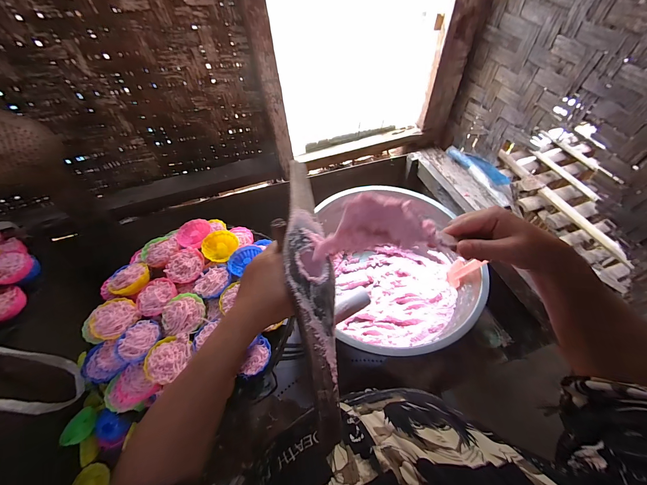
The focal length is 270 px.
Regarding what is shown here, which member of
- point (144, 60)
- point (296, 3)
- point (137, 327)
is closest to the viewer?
point (137, 327)

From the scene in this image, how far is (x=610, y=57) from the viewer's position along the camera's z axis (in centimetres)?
47.7

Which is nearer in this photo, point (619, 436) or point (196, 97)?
point (619, 436)

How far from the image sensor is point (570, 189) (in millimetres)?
742

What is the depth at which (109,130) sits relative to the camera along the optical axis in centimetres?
67.9

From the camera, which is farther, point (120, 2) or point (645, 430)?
point (120, 2)

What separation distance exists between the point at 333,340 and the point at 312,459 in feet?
0.45

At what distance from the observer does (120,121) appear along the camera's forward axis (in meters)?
0.67

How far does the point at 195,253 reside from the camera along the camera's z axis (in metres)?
0.47

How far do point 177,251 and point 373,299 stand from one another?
0.46 meters

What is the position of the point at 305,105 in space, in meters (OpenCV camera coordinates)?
(-0.051, -0.392, 0.783)

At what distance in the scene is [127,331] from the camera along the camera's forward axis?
1.311 ft

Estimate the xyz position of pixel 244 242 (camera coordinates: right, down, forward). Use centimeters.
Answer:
(-15.6, 0.0, 54.5)

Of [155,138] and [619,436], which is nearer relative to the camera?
[619,436]

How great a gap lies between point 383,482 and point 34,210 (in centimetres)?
102.3

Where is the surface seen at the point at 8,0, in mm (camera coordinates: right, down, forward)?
(-536, -412, 467)

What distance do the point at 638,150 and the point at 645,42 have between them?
0.545 feet

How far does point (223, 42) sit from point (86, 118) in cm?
37.1

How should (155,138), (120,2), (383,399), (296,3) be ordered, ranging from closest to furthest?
(383,399), (120,2), (296,3), (155,138)

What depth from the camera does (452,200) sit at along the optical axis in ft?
2.25

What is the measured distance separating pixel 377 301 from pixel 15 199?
98.4 centimetres

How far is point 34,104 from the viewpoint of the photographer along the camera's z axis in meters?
0.59

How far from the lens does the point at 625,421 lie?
0.817 ft
